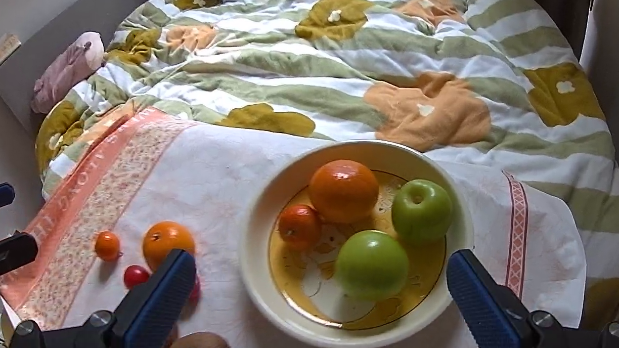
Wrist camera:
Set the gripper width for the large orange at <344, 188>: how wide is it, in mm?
60 millimetres.

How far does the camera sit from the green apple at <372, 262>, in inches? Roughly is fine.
8 inches.

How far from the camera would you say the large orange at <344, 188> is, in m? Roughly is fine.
0.25 metres.

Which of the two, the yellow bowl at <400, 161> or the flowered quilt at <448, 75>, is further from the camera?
The flowered quilt.

